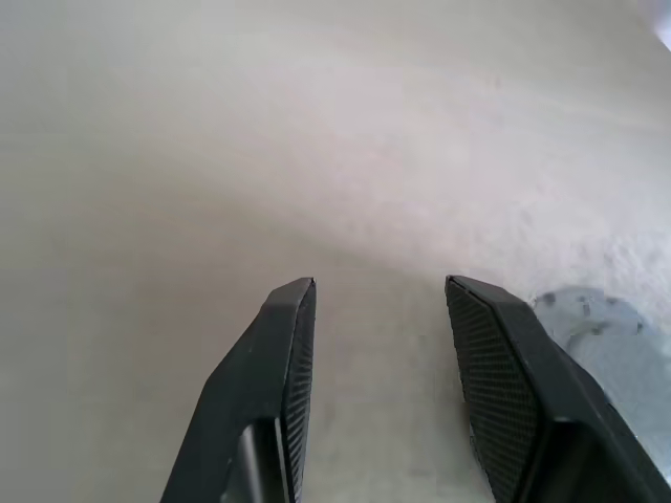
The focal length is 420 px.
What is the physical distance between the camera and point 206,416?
0.061 m

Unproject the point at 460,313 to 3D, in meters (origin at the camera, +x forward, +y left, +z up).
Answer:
(0.092, -0.028, -0.014)

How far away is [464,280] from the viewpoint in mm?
97

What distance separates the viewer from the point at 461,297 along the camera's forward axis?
9.1cm

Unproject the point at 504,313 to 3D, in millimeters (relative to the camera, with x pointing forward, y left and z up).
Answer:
(73, -30, -11)

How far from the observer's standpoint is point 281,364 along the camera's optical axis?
0.217 ft

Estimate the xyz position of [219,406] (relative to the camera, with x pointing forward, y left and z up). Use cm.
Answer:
(6.2, 1.7, -2.3)

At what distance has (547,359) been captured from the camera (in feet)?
0.208

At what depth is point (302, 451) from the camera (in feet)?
0.243

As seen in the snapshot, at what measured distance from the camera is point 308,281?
97 millimetres

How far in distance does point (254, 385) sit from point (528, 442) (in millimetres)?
42

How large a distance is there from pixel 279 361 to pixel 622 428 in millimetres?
52

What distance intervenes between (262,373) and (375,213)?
6.01 inches

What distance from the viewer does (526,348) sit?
0.065 metres

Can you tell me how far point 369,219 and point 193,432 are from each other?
6.14 inches

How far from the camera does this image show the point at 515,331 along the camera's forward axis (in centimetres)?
6.9

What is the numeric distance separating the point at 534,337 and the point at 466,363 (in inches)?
0.96

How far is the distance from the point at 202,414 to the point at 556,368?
5.4 cm
